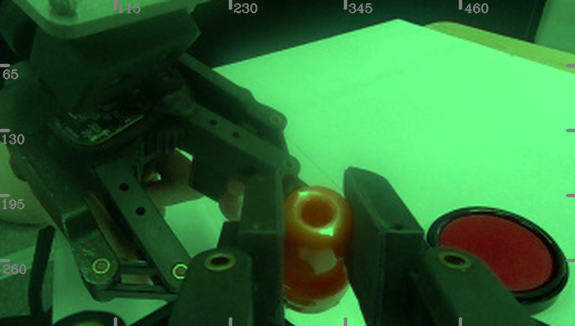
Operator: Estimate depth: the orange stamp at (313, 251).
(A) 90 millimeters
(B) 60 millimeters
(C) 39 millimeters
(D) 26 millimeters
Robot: A
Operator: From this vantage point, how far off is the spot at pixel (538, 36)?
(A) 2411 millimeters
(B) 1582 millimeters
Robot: B
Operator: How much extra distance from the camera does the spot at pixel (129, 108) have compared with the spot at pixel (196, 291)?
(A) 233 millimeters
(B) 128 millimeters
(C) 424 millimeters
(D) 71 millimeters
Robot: D
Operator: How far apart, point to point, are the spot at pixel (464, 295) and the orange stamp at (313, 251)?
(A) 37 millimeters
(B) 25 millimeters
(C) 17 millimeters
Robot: A
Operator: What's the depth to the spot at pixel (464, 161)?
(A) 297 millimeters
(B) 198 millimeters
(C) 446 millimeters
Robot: A
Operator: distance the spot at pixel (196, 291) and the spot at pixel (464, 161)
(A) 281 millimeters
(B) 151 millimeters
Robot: A
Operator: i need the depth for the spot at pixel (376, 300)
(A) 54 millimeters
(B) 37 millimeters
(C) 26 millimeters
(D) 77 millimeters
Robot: D
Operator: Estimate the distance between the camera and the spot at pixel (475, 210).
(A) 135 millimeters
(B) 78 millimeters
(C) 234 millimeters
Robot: C
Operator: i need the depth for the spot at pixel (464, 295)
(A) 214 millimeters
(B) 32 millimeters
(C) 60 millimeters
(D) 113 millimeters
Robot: C
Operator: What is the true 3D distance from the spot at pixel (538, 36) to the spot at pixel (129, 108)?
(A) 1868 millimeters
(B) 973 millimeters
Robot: A
